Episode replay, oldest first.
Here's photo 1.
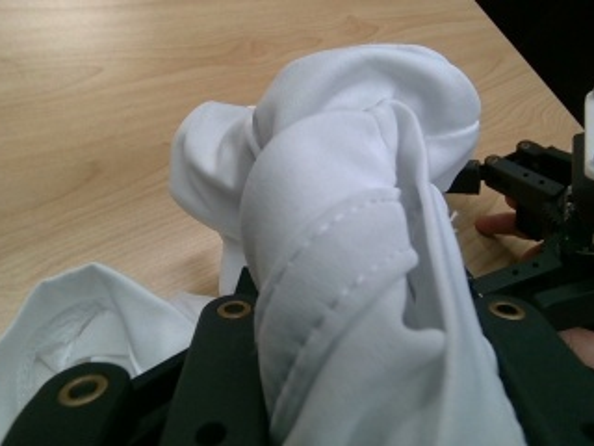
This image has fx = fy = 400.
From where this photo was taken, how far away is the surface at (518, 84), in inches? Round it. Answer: Roughly 15 in.
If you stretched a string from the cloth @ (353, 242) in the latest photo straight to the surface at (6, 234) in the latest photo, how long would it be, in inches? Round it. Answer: roughly 7 in
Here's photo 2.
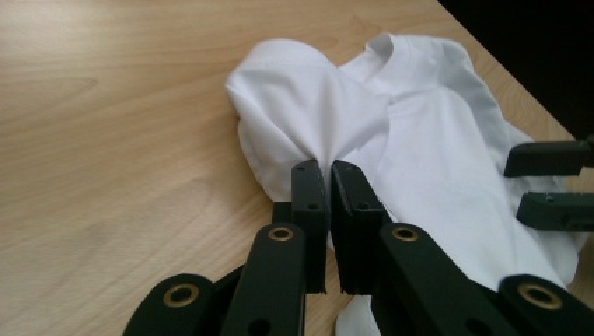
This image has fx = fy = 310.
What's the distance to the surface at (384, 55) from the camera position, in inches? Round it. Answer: 9 in, roughly.
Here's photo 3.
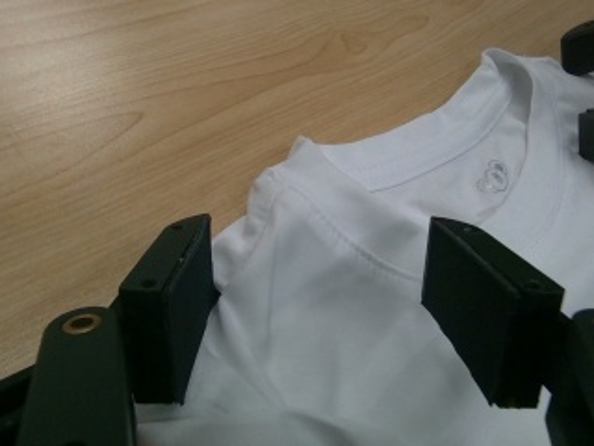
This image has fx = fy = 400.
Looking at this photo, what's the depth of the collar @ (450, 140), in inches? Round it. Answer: 6 in or so.
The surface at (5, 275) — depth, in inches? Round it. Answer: Depth: 4 in.
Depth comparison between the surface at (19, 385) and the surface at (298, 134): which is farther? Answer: The farther one is the surface at (298, 134).
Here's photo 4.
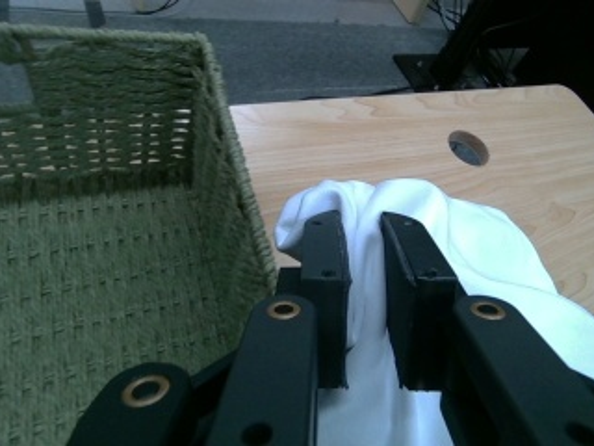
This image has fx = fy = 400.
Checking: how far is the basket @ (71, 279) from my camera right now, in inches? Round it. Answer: It's about 10 in away.
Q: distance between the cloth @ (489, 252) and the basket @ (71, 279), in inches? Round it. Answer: The distance is about 10 in.
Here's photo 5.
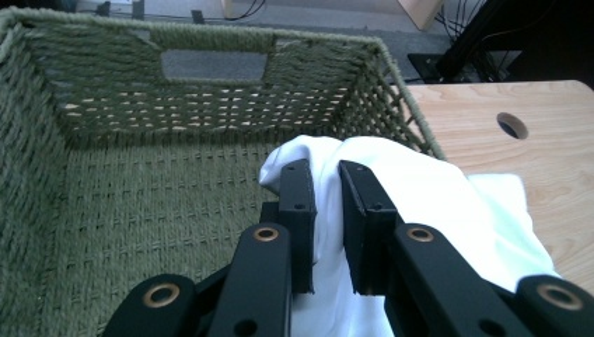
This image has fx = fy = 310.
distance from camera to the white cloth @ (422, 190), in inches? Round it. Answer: About 5 in from the camera.
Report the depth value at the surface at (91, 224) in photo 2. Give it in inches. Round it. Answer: The depth is 4 in.
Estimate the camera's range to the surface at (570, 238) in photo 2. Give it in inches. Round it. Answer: 7 in, roughly.
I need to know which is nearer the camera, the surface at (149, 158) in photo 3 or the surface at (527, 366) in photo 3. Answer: The surface at (527, 366) in photo 3 is closer.
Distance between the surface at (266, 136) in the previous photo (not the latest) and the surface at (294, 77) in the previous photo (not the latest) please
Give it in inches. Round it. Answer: Looks like 46 in.
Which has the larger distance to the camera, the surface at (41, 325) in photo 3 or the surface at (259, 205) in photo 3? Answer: The surface at (259, 205) in photo 3, by depth.
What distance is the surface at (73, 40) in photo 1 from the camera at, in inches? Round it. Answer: Roughly 9 in from the viewpoint.
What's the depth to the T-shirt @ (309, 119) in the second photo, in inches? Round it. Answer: 4 in from the camera.
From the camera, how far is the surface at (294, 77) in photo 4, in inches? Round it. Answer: Looks like 57 in.
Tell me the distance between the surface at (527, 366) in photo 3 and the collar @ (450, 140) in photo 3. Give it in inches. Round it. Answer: I get 4 in.
